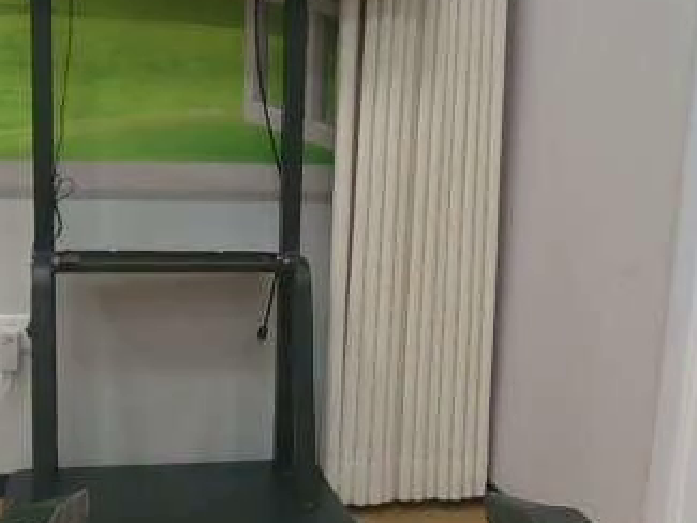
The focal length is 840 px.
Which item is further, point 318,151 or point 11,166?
point 318,151

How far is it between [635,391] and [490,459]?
600mm

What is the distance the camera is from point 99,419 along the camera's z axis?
6.205ft

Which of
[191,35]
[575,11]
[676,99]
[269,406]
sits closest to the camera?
[676,99]

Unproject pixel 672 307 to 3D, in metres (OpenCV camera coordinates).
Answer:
(0.501, 0.076, 1.380)

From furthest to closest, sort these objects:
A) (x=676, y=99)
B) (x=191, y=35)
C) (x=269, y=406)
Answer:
(x=269, y=406)
(x=191, y=35)
(x=676, y=99)

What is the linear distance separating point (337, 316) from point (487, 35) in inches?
26.52

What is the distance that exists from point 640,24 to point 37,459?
1.34m

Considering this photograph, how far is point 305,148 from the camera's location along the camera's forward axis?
6.315ft

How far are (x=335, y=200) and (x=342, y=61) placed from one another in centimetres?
29.1

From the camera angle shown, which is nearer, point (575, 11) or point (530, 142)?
point (575, 11)

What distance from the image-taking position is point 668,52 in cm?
143.2

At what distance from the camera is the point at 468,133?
6.131 ft

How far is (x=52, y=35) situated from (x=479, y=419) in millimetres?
1272

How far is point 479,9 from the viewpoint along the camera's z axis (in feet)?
6.01

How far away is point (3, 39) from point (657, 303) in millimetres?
1373

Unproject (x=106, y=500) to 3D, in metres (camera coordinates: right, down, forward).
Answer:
(-0.508, 0.502, 1.684)

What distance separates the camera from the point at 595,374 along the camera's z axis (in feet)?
5.28

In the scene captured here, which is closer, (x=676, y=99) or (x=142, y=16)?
(x=676, y=99)

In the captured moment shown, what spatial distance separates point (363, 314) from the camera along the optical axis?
73.38 inches

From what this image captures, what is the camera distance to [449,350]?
1923 millimetres

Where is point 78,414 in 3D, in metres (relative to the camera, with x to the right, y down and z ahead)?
(-0.630, 0.357, 1.876)

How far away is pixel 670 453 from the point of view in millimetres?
1377
